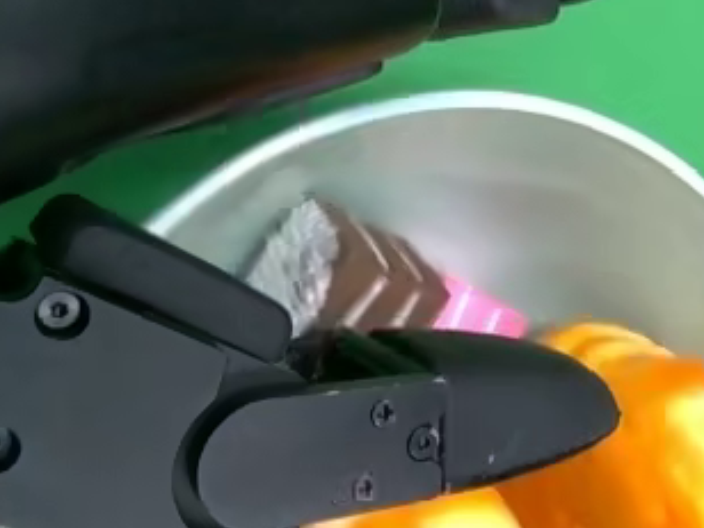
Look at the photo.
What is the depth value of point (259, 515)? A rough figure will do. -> 12 cm.
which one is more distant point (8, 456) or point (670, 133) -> Point (670, 133).
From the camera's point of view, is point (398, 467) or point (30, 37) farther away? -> Point (398, 467).
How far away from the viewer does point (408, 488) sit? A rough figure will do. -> 12 cm.
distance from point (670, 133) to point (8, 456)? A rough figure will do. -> 27 cm.
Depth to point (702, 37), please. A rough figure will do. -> 32 cm.
